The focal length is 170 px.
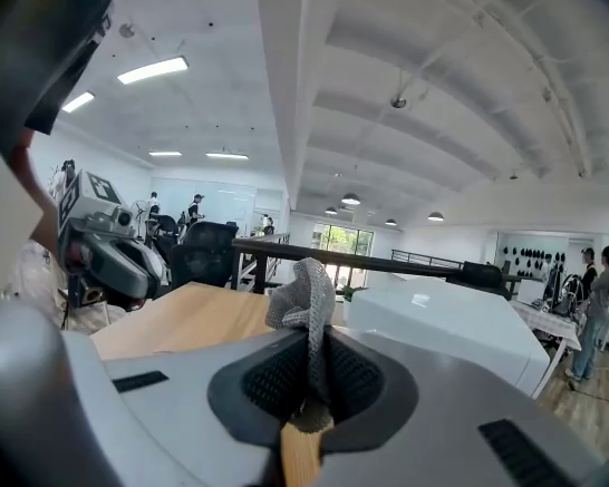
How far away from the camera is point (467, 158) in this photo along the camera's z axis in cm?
277.2

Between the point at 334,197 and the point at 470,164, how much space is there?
4510mm

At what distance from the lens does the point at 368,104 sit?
2.575 meters

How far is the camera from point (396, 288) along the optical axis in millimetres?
334

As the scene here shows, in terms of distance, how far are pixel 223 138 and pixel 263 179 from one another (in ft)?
5.781

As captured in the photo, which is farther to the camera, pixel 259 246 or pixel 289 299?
pixel 259 246

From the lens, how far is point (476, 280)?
856 millimetres

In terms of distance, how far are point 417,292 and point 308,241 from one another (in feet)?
19.319

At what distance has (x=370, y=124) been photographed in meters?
3.029

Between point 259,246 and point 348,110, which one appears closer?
point 259,246

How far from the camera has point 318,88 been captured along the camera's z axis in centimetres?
249.7

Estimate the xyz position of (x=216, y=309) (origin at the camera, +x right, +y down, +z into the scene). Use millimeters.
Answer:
(-357, 264, 628)

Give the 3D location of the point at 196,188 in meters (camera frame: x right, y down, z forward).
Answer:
(-3.734, -1.861, 5.244)

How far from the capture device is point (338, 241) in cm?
605.7

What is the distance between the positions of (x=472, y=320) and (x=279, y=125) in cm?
200.6

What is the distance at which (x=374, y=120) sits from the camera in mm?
2904

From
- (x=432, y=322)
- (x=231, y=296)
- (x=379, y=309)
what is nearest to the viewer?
(x=432, y=322)

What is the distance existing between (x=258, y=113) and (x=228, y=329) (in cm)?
439.1

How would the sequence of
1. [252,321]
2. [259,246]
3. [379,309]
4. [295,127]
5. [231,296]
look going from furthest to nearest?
[295,127] → [259,246] → [231,296] → [252,321] → [379,309]

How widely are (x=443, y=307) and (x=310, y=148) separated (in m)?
4.849

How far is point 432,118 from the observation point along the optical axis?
2273 mm

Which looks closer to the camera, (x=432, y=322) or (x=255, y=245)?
(x=432, y=322)

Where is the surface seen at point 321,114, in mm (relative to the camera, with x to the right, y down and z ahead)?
(317, -2789, 3097)
